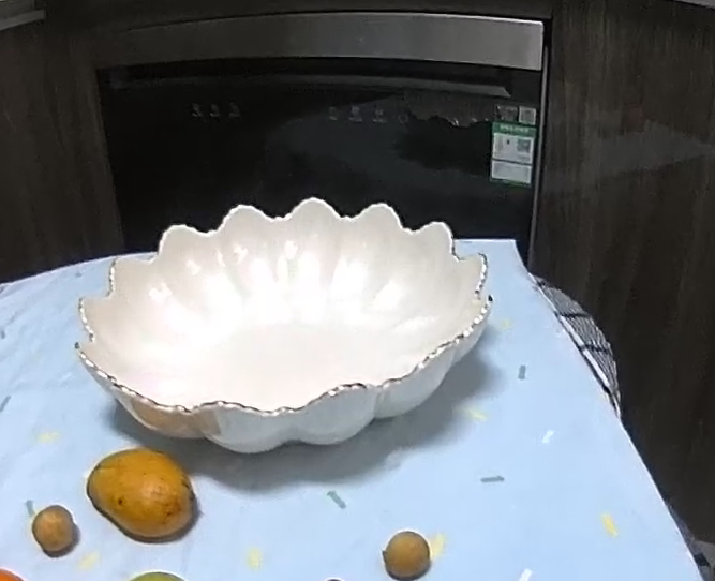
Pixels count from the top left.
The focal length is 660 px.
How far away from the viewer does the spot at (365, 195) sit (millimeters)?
756 millimetres
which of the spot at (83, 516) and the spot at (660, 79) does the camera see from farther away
The spot at (660, 79)
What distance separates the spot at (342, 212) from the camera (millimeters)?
779 millimetres
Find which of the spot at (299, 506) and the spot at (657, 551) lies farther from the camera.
The spot at (299, 506)
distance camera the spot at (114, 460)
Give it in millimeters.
356 millimetres
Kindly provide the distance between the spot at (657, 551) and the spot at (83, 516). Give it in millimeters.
328 millimetres
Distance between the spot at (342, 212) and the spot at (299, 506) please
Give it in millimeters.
472 millimetres
